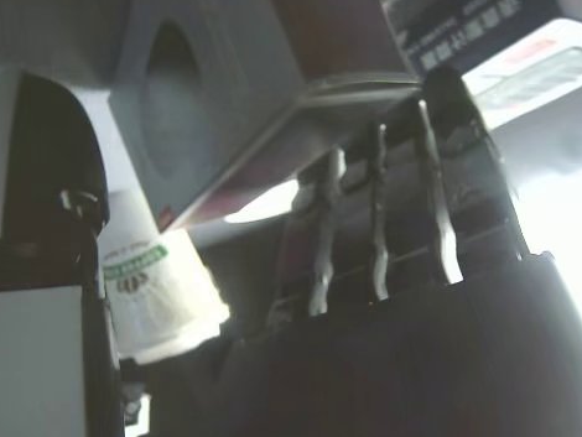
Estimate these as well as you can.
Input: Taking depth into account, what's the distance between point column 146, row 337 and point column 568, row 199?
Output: Approx. 51.1cm.
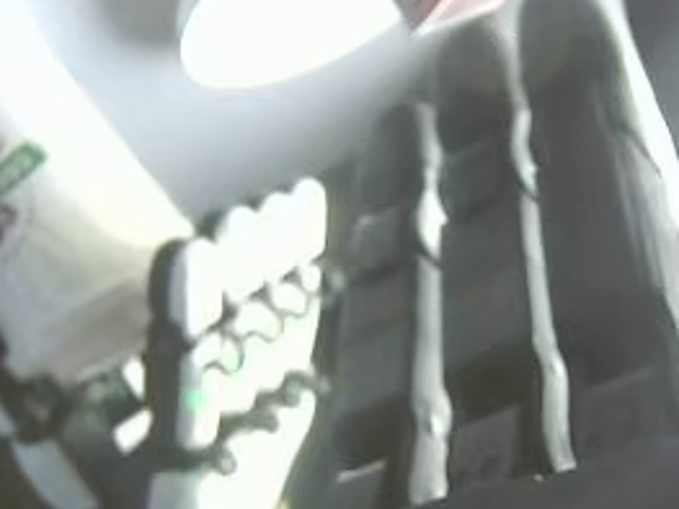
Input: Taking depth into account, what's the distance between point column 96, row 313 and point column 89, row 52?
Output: Approx. 14.8cm.
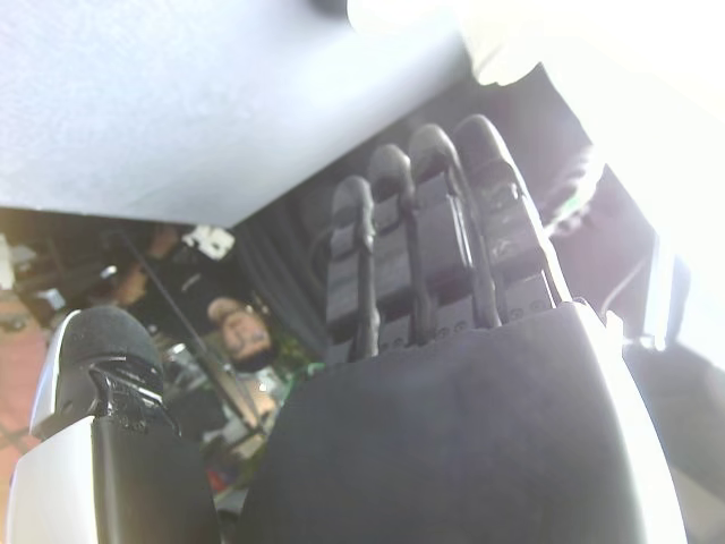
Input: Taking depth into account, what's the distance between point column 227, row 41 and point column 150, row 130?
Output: Approx. 10.8cm.
